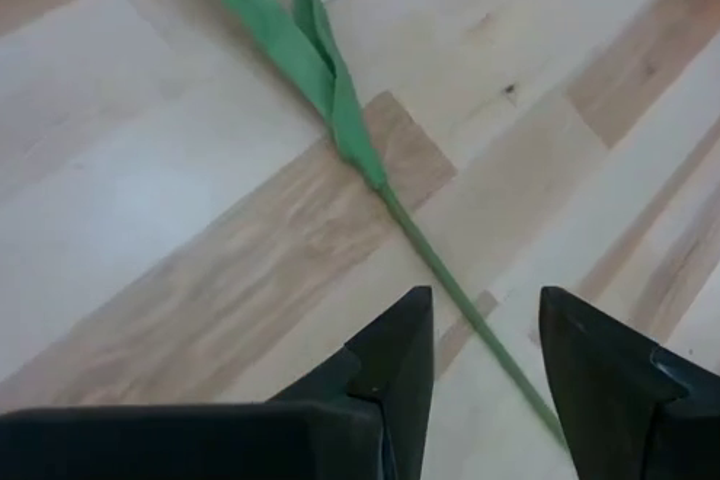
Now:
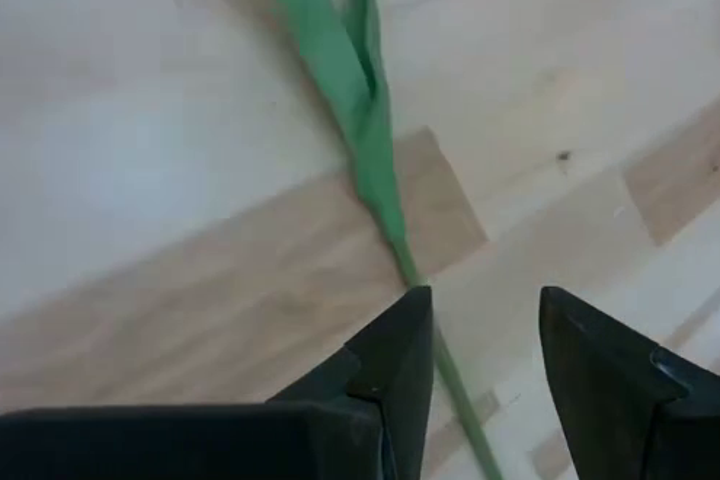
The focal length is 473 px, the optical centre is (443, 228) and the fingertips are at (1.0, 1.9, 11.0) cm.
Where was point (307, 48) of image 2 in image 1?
[273, 51]
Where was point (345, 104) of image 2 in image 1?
[314, 89]
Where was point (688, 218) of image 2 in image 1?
[634, 119]
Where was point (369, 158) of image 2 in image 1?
[344, 128]
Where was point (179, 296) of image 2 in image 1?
[222, 263]
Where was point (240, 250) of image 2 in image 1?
[261, 219]
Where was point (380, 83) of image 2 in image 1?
[338, 65]
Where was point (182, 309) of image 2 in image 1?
[227, 273]
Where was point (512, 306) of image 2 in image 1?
[490, 221]
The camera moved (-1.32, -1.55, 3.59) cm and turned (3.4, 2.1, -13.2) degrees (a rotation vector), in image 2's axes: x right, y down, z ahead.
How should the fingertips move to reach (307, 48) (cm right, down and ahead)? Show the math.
Same point in image 1: (273, 51)
Lens distortion: small
Without the rotation = (273, 51) rotated by (-3.4, -2.1, 13.2) degrees = (299, 45)
Disparity in x = 299 - 307 = -8 px, too small to triangulate
Depth by eye ~ 13.9 cm
Right of the camera = (x - centre x) * depth / focal length = (307 - 443) * 13.9 / 473 = -4.0 cm
Down from the camera = (y - centre y) * depth / focal length = (48 - 228) * 13.9 / 473 = -5.3 cm
Offset = (right, down, depth) - fingertips = (-4.0, -5.3, 13.9) - (1.0, 1.9, 11.0) = (-5.0, -7.2, 2.9) cm
Is that point where the fingertips would close? no
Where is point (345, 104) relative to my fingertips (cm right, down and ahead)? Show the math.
Same point in image 1: (314, 89)
Lens distortion: small
Without the rotation = (314, 89) rotated by (-3.4, -2.1, 13.2) degrees = (330, 90)
Disparity in x = 330 - 345 = -15 px
Pixels from centre = 330 - 443 = -113 px
Depth = (focal length * move right - pixels from centre * move ahead) / disparity = (473 * (-1.32) - (-113) * 3.59) / (-15) = (-624.36 - (-405.67)) / (-15) = -218.69 / (-15) = 14.6 cm
Right of the camera = (x - centre x) * depth / focal length = (345 - 443) * 14.6 / 473 = -3.0 cm
Down from the camera = (y - centre y) * depth / focal length = (104 - 228) * 14.6 / 473 = -3.8 cm
Offset = (right, down, depth) - fingertips = (-3.0, -3.8, 14.6) - (1.0, 1.9, 11.0) = (-4.0, -5.7, 3.6) cm
Is that point where the fingertips would close? no
